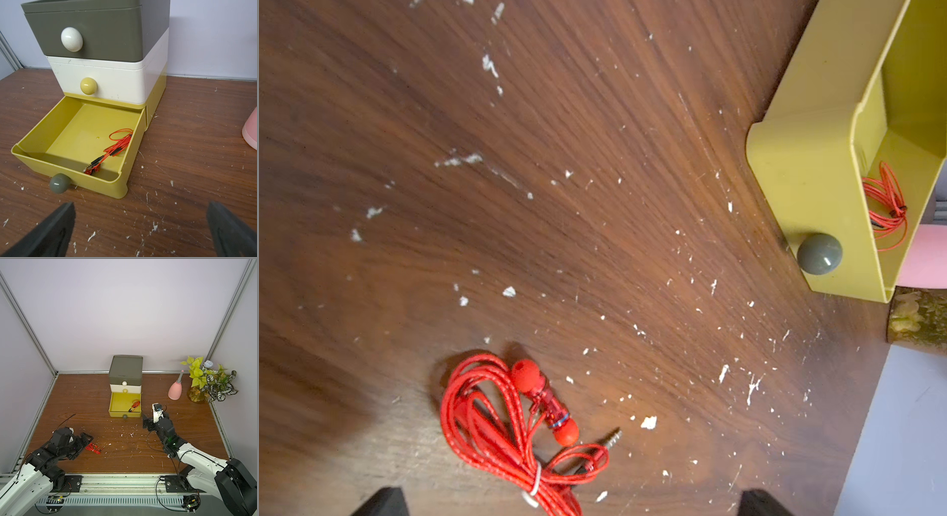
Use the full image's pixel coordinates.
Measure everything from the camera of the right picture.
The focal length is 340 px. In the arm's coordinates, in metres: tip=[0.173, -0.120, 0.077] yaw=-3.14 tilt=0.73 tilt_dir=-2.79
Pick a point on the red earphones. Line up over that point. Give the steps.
Red earphones: pixel (510, 435)
Spot straight below the gripper: (494, 413)
Gap right in the picture ≈ 0.007 m
Gap up in the picture ≈ -0.012 m
Picture right, in the arm's axes = (cos(yaw), sin(yaw)) = (cos(-3.14), sin(-3.14)) = (-1.000, -0.002)
Picture up, in the arm's axes = (-sin(yaw), cos(yaw)) = (0.002, -1.000)
Move = gap right × picture right + gap up × picture up = 0.007 × (-1.000, -0.002) + (-0.012) × (0.002, -1.000) = (-0.007, 0.012) m
Goal = tip + move = (0.173, -0.120) + (-0.007, 0.012) = (0.166, -0.108) m
Distance to move = √((-0.007)² + 0.012²) = 0.014 m
Lined up already (within 0.02 m)? 0.014 < 0.02, so yes
